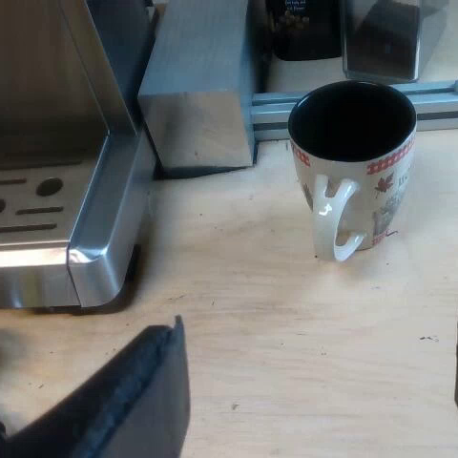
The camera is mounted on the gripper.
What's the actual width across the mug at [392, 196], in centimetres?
roughly 7 centimetres
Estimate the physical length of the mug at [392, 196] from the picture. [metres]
roughly 0.12 metres
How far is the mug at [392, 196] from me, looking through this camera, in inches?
roughly 15 inches
